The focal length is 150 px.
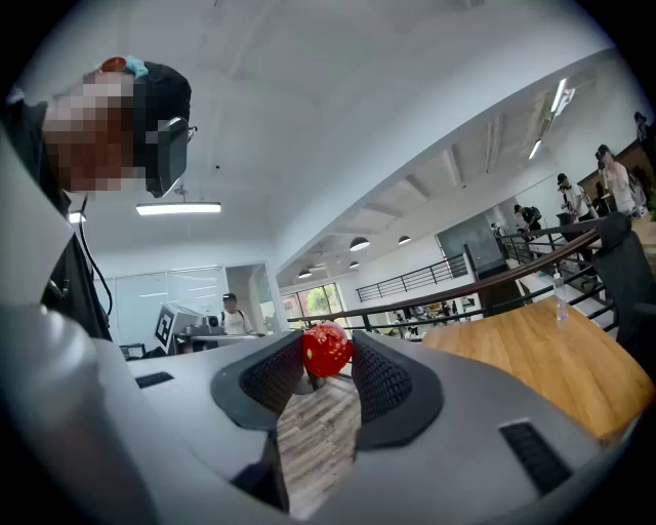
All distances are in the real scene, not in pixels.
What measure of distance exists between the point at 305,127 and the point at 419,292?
5.447 metres

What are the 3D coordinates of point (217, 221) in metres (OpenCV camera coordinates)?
(-1.945, -0.703, 2.358)

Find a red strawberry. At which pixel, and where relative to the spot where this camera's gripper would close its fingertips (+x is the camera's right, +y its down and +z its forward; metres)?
(326, 350), offset (0.005, 0.007, -0.009)

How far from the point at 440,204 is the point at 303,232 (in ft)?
13.571

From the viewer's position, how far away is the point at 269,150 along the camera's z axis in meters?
1.612

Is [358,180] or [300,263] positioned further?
[300,263]

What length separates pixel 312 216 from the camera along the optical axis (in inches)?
68.12

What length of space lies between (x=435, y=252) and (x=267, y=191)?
496.4cm

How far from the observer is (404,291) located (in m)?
5.245

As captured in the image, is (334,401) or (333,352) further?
(334,401)

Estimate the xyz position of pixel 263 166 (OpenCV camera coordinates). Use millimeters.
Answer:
(-865, -1277, 1809)

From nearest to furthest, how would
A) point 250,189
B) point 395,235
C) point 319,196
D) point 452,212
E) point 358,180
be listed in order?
point 358,180 < point 319,196 < point 250,189 < point 452,212 < point 395,235

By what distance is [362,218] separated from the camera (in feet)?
12.858

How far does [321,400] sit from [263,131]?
123.18 inches

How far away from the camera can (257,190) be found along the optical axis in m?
2.163

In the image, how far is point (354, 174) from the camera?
123.1 centimetres

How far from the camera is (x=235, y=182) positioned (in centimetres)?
189.3

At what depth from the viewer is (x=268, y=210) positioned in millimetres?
2682
